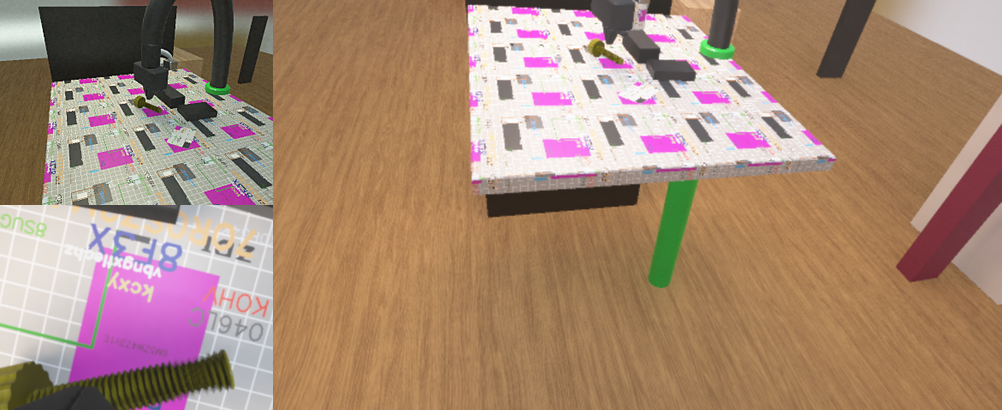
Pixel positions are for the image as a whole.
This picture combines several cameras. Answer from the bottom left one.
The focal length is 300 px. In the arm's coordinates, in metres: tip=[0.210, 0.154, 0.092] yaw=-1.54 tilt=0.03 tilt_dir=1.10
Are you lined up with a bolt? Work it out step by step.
Bolt: pixel (117, 388)
Where the gripper would land: (95, 384)
Gap right in the image ≈ 0.009 m
Gap up in the image ≈ 0.001 m
Image right, in the arm's axes = (cos(yaw), sin(yaw)) = (cos(-1.54), sin(-1.54)) = (0.031, -1.000)
Image up, in the arm's axes = (-sin(yaw), cos(yaw)) = (1.000, 0.031)
Move = gap right × image right + gap up × image up = 0.009 × (0.031, -1.000) + 0.001 × (1.000, 0.031) = (0.001, -0.009) m
Goal = tip + move = (0.210, 0.154) + (0.001, -0.009) = (0.211, 0.145) m
Distance to move = √(0.001² + (-0.009)²) = 0.009 m
Lined up (within 0.02 m)? 0.009 < 0.02, so yes
